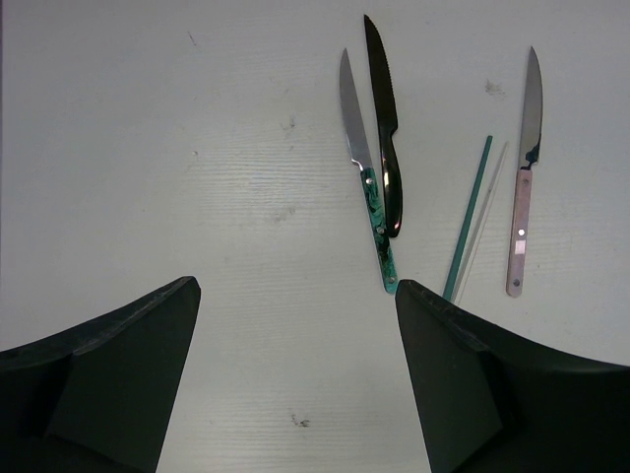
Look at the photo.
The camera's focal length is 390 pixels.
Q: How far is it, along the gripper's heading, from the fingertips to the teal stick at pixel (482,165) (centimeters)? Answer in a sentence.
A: The along-axis distance from the fingertips to the teal stick at pixel (482,165) works out to 19.8 centimeters.
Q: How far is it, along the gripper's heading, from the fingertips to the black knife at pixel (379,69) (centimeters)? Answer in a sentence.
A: The along-axis distance from the fingertips to the black knife at pixel (379,69) works out to 27.3 centimeters.
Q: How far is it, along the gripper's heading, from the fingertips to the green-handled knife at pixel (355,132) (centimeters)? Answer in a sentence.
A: The along-axis distance from the fingertips to the green-handled knife at pixel (355,132) works out to 22.6 centimeters.
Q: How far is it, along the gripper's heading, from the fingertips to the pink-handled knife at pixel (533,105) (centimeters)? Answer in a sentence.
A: The along-axis distance from the fingertips to the pink-handled knife at pixel (533,105) works out to 24.4 centimeters.
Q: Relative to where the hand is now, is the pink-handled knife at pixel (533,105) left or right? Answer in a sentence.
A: From the hand's current position, the pink-handled knife at pixel (533,105) is to the right.
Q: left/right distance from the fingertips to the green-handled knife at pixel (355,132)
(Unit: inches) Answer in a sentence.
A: With respect to the gripper tips, the lateral displacement of the green-handled knife at pixel (355,132) is 1.8 inches right.
